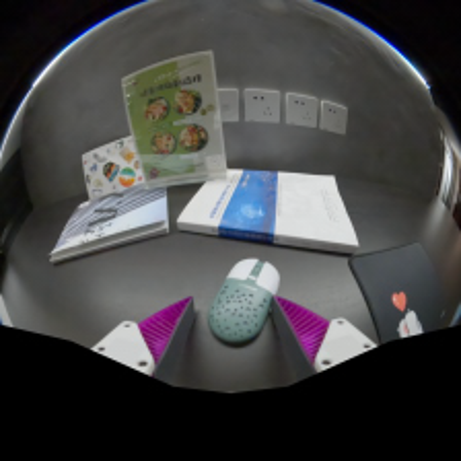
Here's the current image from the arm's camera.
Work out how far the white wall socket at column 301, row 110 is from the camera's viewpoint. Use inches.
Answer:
14.0 inches.
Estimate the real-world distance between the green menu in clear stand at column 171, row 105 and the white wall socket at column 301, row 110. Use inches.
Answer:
12.3 inches.
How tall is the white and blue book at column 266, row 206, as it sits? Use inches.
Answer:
1.5 inches.
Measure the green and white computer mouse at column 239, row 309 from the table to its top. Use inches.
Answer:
1.9 inches.
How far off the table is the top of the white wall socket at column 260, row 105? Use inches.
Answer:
9.1 inches.
